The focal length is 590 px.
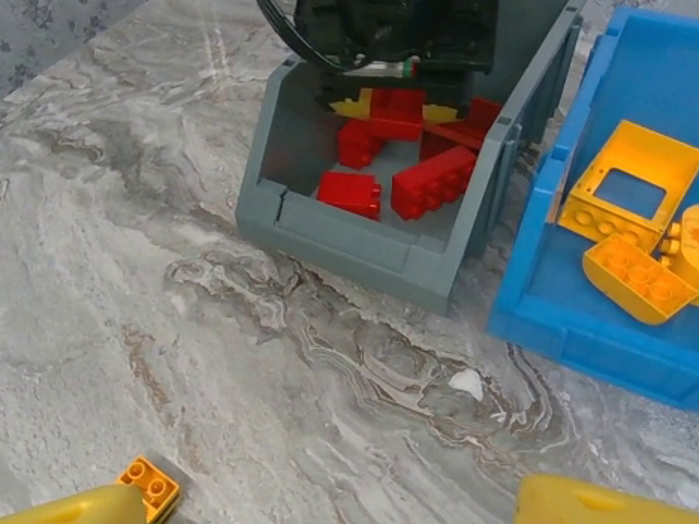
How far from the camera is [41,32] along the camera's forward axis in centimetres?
64.6

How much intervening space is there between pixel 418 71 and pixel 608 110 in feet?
0.745

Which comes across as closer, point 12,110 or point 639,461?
point 639,461

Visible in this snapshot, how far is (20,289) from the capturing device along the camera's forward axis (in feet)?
1.354

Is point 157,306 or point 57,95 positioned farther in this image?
point 57,95

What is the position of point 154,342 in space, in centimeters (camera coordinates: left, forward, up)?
(13.0, 38.1, -5.3)

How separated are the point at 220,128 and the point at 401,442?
330mm

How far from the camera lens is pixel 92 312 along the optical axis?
1.306 feet

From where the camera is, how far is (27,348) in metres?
0.380

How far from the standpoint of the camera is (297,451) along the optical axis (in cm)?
33.0

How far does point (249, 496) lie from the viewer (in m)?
0.314

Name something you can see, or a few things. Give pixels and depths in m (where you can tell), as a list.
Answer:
- worktop (68, 226): 0.452 m
- orange brick (148, 485)

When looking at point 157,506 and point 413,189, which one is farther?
point 413,189

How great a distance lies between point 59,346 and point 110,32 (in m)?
0.417

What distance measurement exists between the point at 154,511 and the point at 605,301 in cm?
30.2

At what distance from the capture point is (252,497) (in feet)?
1.027

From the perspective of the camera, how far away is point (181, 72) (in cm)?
58.7

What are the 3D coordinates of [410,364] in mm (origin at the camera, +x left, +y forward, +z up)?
(-38, 366, -64)
